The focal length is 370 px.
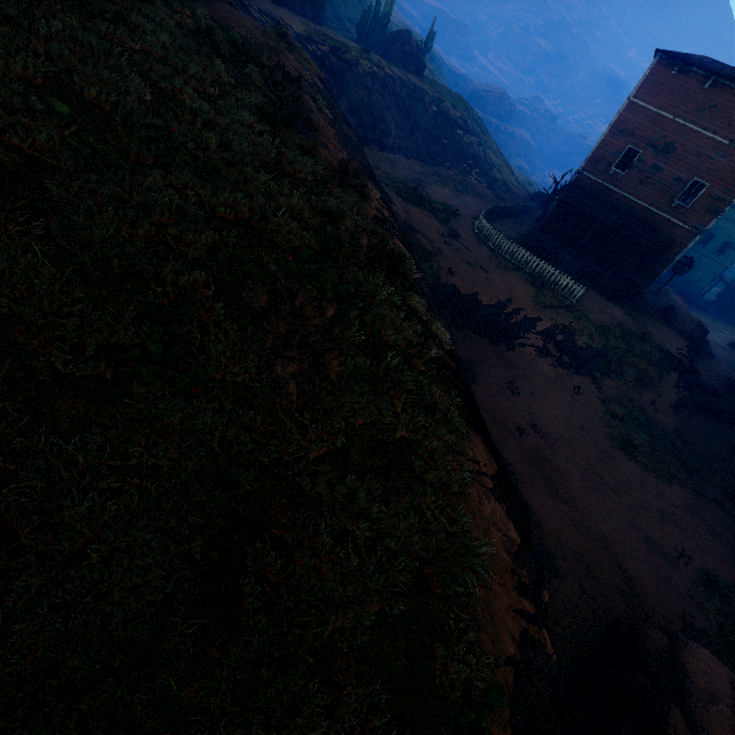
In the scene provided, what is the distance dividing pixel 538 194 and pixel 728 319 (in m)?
30.4

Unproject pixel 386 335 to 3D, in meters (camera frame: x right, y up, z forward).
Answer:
(0.27, 0.45, 5.27)

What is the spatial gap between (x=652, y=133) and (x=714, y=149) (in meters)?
3.16

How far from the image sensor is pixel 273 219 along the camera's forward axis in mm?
5004

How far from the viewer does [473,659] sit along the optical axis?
3.20 metres

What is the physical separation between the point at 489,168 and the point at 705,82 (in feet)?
69.6

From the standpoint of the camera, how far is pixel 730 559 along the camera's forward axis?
13.0 m

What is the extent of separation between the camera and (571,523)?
11461mm

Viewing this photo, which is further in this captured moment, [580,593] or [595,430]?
[595,430]

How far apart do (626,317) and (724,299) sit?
4041cm

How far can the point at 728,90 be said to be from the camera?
62.0 feet

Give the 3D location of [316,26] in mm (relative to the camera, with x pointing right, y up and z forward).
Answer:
(-4176, 27826, 30031)

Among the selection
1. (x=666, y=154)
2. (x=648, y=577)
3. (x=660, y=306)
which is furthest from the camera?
(x=660, y=306)

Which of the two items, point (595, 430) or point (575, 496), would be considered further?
point (595, 430)

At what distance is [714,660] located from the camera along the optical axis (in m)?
8.09

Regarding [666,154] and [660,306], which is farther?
[660,306]

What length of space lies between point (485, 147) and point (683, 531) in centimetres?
4125

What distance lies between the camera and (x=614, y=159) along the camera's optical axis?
22297 mm

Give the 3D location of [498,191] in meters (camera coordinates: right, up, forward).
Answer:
(13.69, 18.35, 38.25)

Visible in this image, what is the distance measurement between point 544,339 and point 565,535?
1021cm

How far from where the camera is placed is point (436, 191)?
28875 millimetres

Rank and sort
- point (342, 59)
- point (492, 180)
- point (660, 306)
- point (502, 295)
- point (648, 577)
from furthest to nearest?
1. point (492, 180)
2. point (342, 59)
3. point (660, 306)
4. point (502, 295)
5. point (648, 577)

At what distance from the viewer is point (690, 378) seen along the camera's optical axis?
21781 millimetres
